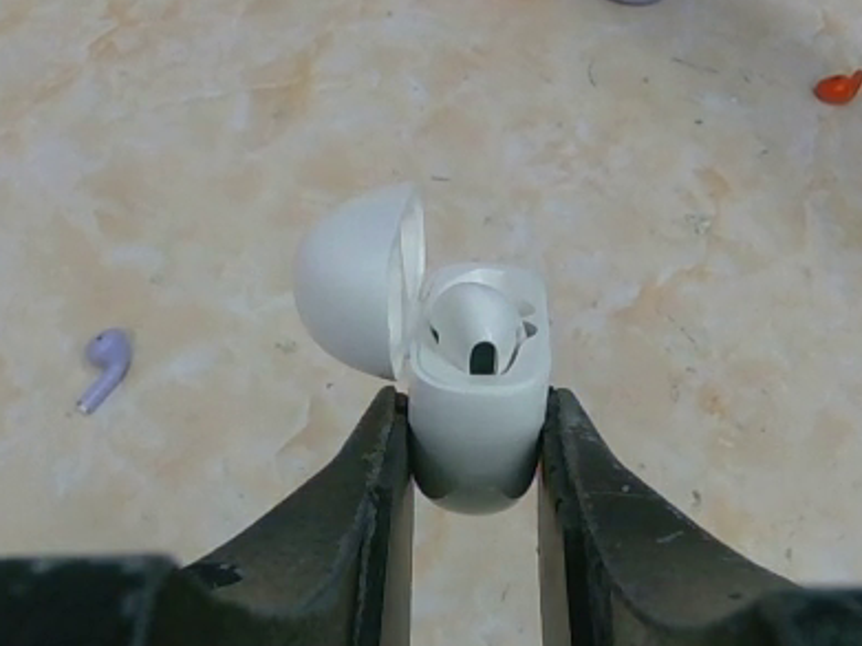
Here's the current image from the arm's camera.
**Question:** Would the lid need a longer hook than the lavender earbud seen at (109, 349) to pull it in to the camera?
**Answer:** No

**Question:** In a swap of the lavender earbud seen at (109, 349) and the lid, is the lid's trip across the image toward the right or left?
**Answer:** Left

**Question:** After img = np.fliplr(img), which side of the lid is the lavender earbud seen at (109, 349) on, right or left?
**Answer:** Right

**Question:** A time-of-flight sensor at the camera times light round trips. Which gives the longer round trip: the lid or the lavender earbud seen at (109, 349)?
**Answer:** The lavender earbud

